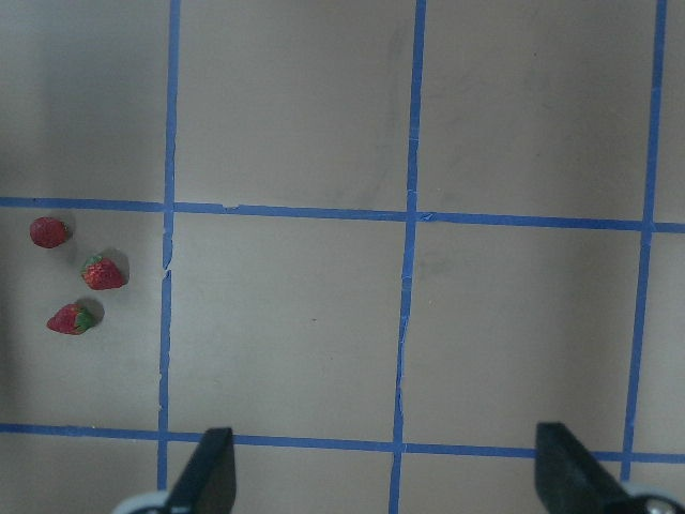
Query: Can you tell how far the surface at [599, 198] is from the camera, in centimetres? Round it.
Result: about 49 centimetres
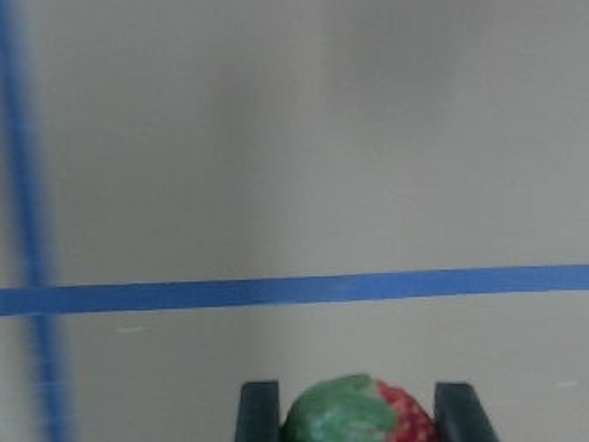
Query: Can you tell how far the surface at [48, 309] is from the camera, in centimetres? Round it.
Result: about 26 centimetres
